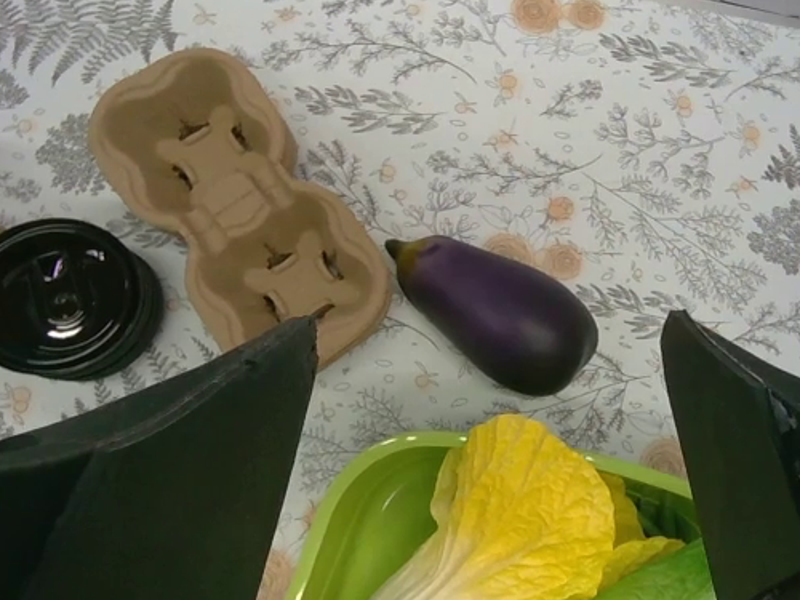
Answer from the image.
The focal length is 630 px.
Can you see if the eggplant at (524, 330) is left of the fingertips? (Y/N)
N.
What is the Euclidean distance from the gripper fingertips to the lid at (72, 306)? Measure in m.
Approx. 0.330 metres.
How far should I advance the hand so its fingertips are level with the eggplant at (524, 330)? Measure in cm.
Approx. 12.2 centimetres.
